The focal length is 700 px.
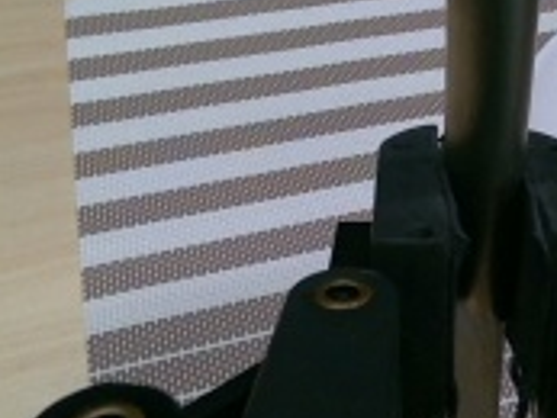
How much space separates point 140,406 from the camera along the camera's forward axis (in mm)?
67

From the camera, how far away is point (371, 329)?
68 mm

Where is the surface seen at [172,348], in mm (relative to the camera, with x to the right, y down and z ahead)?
(-29, 40, 214)

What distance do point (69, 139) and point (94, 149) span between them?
1.0 centimetres

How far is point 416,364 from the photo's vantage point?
8.0cm

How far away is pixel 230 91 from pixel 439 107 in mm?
79

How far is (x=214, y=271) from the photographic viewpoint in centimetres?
22.7

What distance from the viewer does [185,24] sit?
0.288 metres

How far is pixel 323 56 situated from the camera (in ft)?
0.902

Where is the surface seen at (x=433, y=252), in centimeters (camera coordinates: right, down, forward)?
(1.7, 0.5, 7.7)

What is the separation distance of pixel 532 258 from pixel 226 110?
0.627 feet

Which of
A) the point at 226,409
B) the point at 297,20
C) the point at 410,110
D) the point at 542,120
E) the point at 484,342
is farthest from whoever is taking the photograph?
the point at 297,20

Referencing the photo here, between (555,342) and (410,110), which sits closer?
(555,342)

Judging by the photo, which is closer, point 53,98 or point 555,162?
point 555,162

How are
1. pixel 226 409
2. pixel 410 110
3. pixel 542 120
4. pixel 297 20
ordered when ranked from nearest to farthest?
pixel 226 409
pixel 542 120
pixel 410 110
pixel 297 20

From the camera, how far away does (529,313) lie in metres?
0.083

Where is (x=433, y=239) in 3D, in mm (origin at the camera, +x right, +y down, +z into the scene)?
(17, 3, 77)

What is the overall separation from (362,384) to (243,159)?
0.192 metres

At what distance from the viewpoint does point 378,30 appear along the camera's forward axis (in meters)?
0.281

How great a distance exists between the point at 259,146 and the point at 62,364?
0.092 metres

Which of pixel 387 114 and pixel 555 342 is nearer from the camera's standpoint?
pixel 555 342

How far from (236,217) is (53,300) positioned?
5.9 cm

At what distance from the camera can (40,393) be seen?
0.211m
